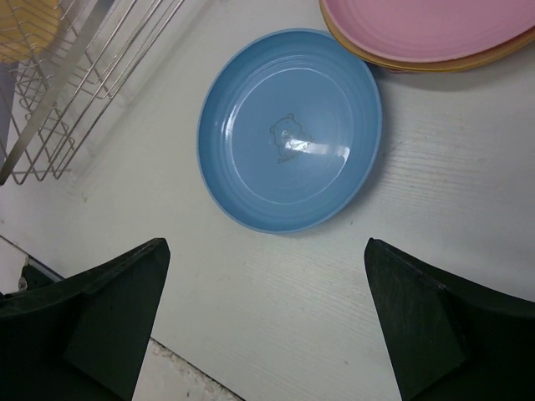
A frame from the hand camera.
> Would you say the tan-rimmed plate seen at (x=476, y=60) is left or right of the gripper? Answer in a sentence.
To line up with the tan-rimmed plate seen at (x=476, y=60), the gripper must shift right.
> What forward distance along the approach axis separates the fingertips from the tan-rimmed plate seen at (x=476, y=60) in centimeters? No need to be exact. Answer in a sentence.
In the pointing direction, the distance still to close between the jaws and the tan-rimmed plate seen at (x=476, y=60) is 14cm.
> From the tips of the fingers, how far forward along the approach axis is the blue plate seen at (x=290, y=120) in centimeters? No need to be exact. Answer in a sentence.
To be level with the blue plate seen at (x=290, y=120), the gripper must still advance 20cm.
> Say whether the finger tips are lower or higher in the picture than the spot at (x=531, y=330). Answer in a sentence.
In the picture, the finger tips appear higher than the spot at (x=531, y=330).
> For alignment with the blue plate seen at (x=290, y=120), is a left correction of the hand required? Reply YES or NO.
NO.
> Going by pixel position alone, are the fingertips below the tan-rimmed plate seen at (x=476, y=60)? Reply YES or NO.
YES.
